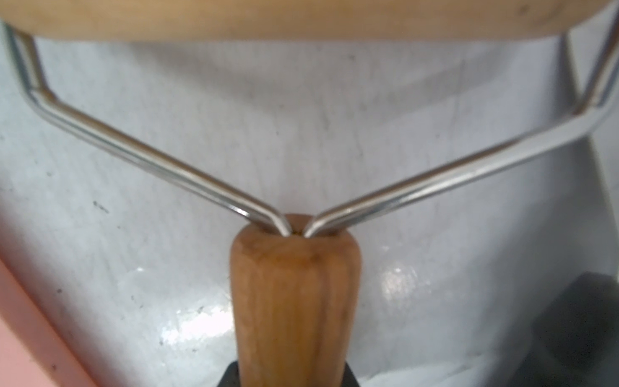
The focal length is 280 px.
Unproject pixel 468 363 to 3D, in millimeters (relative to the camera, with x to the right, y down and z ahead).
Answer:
(52, 52, 93)

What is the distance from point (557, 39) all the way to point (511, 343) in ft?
0.26

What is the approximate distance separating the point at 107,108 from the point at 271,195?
1.88 inches

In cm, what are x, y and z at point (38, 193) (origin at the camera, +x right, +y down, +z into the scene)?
(-7.9, 0.0, 7.6)

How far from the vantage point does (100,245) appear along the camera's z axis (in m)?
0.08

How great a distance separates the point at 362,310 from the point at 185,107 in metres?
0.07

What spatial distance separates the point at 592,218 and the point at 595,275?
1.7cm

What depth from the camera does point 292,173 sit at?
0.255ft

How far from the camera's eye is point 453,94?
74 mm

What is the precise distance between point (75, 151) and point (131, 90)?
23mm

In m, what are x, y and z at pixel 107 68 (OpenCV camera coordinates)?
(-0.052, -0.029, 0.070)

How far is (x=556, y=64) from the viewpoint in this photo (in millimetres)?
72

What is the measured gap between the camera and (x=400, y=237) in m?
0.08

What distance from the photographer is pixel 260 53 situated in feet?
0.23

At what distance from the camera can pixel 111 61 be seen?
0.07 m

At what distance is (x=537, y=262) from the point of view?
0.08 meters

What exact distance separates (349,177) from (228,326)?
0.195 ft

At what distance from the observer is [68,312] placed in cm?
8.6
